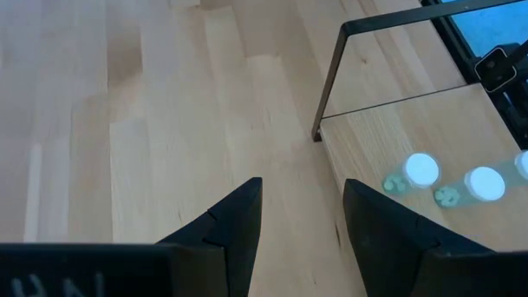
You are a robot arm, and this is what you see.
Suppose the picture is rotated 270 degrees counterclockwise. Is the white cap at pixel 485,184 then in the bottom or top half? Answer in JSON.
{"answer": "bottom"}

Pulling the white-capped bottle at pixel 525,170 to centre it in the picture: is the trailing edge its left or right side? Answer in JSON.
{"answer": "right"}

